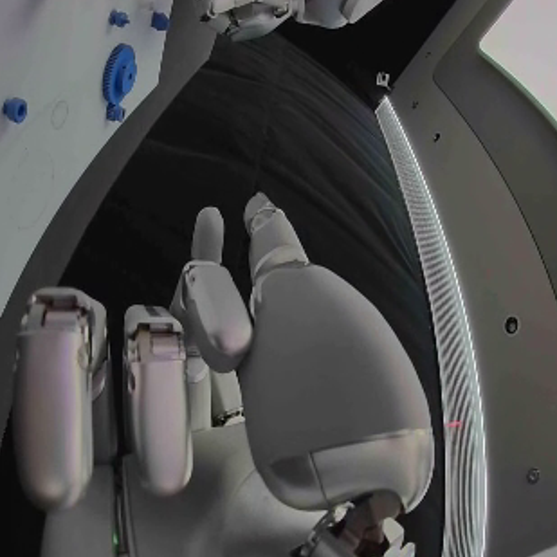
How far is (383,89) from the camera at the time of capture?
271.6 centimetres

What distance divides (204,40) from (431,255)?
165.0 centimetres

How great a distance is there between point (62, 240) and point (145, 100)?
24.6 cm

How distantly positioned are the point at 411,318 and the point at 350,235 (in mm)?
511

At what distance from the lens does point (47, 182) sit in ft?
0.534

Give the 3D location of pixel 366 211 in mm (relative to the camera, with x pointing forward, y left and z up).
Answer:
(1386, -529, 316)

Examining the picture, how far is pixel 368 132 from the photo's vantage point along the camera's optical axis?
2.179m

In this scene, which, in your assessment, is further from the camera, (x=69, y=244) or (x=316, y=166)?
(x=316, y=166)

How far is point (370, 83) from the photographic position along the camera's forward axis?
2682 mm

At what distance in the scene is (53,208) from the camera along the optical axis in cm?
18.5

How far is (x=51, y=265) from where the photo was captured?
21.8 centimetres

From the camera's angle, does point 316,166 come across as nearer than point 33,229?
No

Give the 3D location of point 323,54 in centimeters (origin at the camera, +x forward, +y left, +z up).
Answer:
(244.9, -60.4, 214.0)

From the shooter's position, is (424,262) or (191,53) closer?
(191,53)

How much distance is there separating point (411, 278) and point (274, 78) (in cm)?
140.3

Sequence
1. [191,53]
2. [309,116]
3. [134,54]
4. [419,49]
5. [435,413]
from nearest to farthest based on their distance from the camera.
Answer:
[134,54]
[191,53]
[435,413]
[309,116]
[419,49]

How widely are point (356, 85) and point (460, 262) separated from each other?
7.584ft

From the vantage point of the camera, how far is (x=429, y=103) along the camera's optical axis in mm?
1995

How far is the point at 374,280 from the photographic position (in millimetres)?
1135

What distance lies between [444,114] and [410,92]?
74.3 centimetres

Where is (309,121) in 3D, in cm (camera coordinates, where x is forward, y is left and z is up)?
(146.6, -21.7, 81.8)

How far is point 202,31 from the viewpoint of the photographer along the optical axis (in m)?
0.472

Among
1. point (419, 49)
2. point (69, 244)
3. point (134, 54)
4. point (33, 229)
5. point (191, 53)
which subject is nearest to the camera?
point (33, 229)
